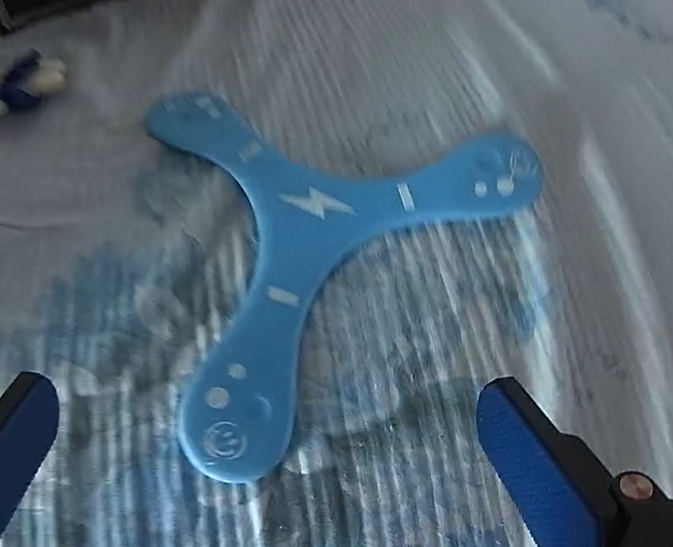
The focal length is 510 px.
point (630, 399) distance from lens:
10 inches
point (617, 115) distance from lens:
14 inches
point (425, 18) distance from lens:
16 inches
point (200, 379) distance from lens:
10 inches
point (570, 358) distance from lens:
10 inches
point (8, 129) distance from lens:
13 inches
